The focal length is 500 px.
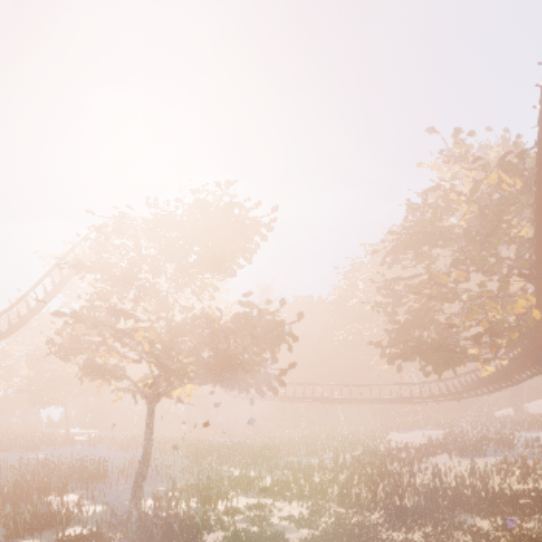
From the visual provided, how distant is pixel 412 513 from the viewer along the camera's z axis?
67.8 feet

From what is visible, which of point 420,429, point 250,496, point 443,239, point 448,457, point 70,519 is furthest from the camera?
point 420,429

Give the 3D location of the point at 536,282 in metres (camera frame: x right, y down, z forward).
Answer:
(12.75, 0.83, 25.88)

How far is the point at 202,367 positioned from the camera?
2126 centimetres

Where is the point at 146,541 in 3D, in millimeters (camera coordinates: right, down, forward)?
(-4575, 9924, 16569)

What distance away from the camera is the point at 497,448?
39.0 meters

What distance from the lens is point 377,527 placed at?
19141mm

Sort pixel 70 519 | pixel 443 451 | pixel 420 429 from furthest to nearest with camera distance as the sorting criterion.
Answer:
pixel 420 429
pixel 443 451
pixel 70 519

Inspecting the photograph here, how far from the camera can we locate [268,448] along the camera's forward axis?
3966 centimetres

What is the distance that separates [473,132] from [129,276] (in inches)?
950

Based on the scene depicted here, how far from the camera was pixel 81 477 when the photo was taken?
94.6 feet

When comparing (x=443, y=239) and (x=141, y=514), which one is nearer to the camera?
(x=141, y=514)

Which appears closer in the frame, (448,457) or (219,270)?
(219,270)

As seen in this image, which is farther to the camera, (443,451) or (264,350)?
(443,451)

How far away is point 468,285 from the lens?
64.0 meters

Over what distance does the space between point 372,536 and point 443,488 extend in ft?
29.8

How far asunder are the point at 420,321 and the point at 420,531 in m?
16.5

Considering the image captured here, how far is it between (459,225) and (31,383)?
143 ft

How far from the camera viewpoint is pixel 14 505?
20303 millimetres

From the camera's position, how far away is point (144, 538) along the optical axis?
16821 mm

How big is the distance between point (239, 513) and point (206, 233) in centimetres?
1305

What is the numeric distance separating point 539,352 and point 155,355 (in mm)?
22165

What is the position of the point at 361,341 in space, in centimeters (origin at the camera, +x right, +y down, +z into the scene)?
(1152, 966, 6584)
